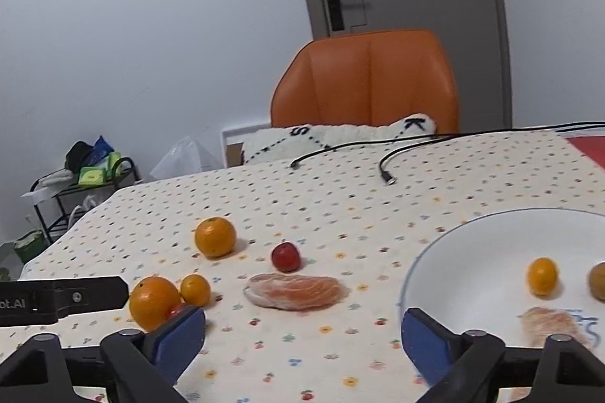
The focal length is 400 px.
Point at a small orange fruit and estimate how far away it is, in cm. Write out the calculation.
Position in the image: (216, 232)
Opposite edges: (194, 242), (236, 232)
Size in pixels = √((236 - 194)² + (242 - 232)²) = 43 px
True size ≈ 4.0 cm
Depth = focal length · true size / size in pixels = 400 · 4.0 / 43 = 37.2 cm
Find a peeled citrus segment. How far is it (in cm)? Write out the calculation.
Position in the image: (280, 292)
Opposite edges: (244, 289), (343, 295)
Size in pixels = √((343 - 244)² + (295 - 289)²) = 99 px
True size ≈ 7.4 cm
Depth = focal length · true size / size in pixels = 400 · 7.4 / 99 = 29.9 cm
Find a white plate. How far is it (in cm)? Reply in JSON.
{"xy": [469, 280], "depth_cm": 24.7}
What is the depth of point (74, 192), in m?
1.784
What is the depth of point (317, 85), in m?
0.975
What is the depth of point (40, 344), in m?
0.074
